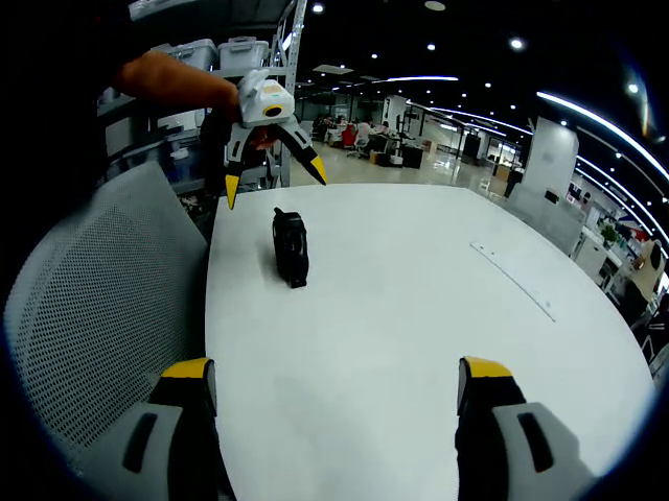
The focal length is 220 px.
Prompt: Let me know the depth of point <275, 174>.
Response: around 42.0 inches

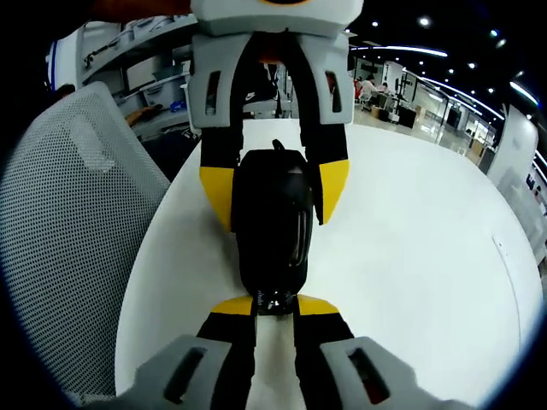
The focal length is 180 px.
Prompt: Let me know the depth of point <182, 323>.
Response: around 4.1 inches

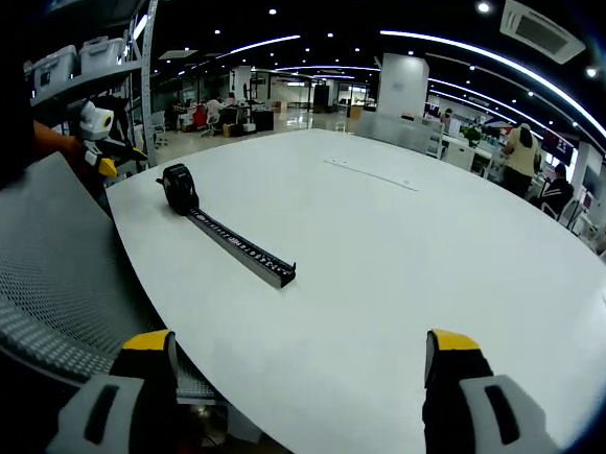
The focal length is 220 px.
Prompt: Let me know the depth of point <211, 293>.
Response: around 9.0 inches

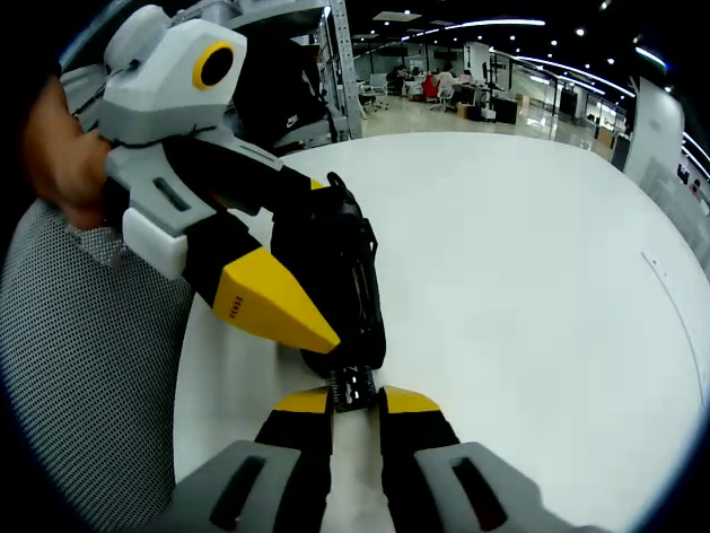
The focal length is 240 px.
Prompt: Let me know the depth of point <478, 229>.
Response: around 8.0 inches

